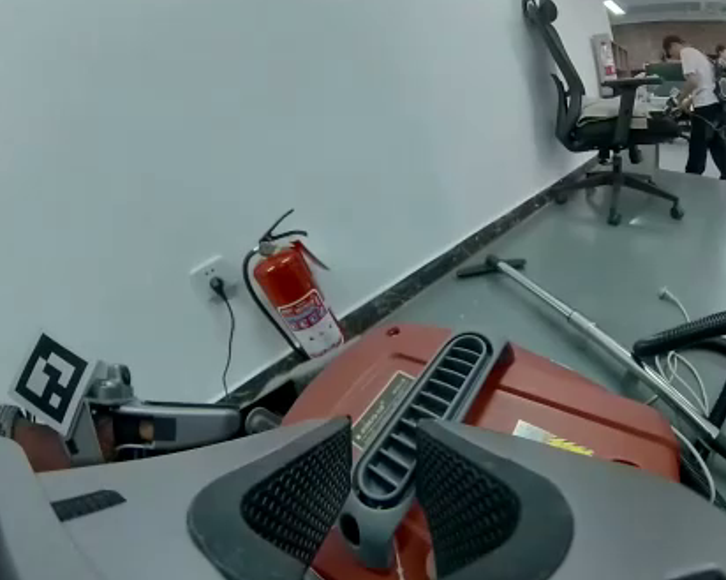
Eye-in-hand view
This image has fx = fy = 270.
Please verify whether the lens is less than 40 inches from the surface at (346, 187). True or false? true
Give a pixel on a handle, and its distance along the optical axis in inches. (407, 408), 4.9 inches
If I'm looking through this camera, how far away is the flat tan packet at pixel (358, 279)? not in the image
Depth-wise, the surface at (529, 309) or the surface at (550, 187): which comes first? the surface at (529, 309)
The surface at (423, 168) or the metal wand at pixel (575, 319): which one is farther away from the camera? the surface at (423, 168)
